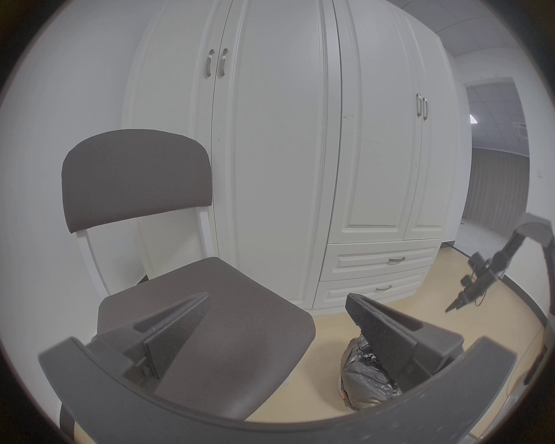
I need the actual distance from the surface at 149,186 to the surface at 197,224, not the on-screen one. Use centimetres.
22.6
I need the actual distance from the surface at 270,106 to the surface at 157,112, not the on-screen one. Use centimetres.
38.1
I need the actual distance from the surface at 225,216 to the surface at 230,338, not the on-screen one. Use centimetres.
36.2
